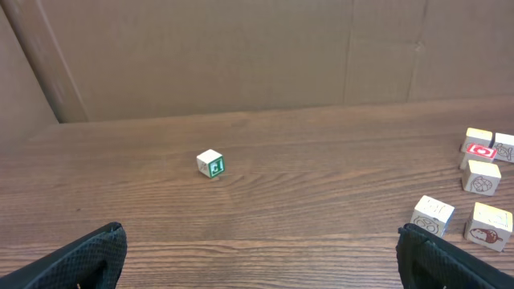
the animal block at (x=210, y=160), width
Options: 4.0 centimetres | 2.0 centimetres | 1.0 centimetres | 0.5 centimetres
4.0 centimetres
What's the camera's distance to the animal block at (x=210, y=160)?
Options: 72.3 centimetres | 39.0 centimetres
39.0 centimetres
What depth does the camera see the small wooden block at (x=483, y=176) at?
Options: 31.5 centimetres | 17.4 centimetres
31.5 centimetres
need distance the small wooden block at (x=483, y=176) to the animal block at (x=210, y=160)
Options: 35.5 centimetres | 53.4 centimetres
35.5 centimetres
